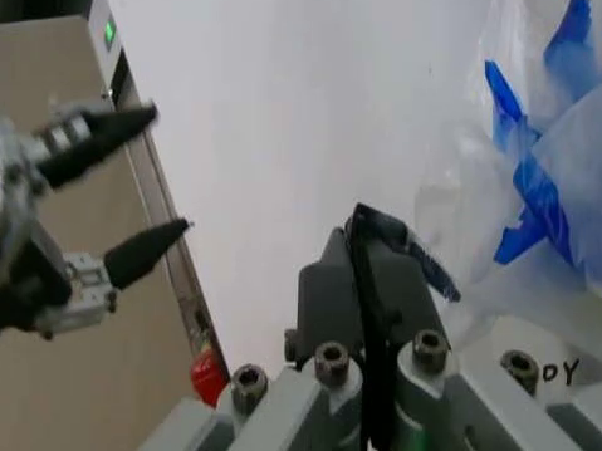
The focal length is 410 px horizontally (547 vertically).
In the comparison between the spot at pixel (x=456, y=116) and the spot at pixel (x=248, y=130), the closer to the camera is the spot at pixel (x=456, y=116).
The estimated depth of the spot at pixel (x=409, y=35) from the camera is 43 cm.
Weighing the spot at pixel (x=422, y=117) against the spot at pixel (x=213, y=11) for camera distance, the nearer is the spot at pixel (x=422, y=117).
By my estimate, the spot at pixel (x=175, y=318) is 209 cm from the camera.
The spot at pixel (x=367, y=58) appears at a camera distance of 48 cm.
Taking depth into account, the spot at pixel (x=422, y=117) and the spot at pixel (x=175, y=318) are 187 cm apart.
